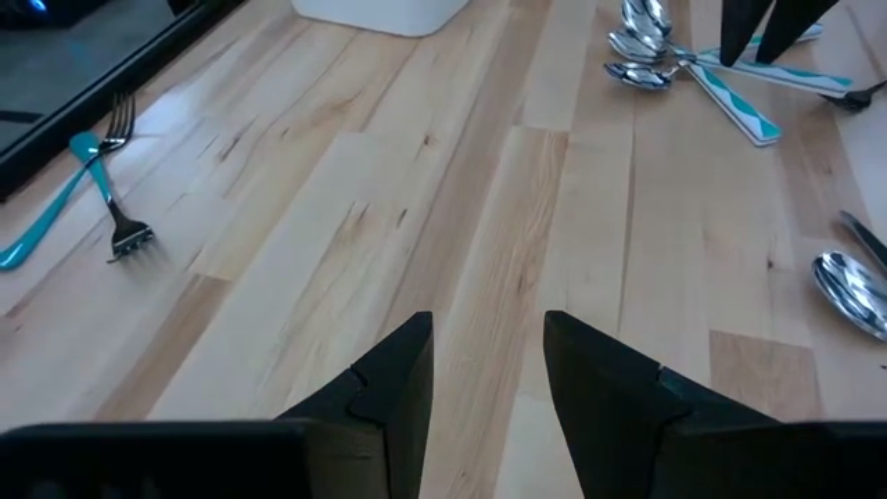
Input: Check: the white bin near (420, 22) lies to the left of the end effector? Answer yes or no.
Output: Yes
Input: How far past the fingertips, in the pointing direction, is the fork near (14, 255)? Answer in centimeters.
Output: 18.3 centimeters
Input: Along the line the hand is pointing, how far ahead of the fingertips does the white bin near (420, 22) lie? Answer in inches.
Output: 15.0 inches
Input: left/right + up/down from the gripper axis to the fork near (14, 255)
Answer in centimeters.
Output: 30.2 centimeters to the left and 4.8 centimeters down
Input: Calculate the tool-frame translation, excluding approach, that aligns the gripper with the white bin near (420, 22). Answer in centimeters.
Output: 3.8 centimeters to the left and 11.8 centimeters up
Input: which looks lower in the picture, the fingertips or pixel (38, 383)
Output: Pixel (38, 383)
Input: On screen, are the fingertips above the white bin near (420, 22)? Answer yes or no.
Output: No
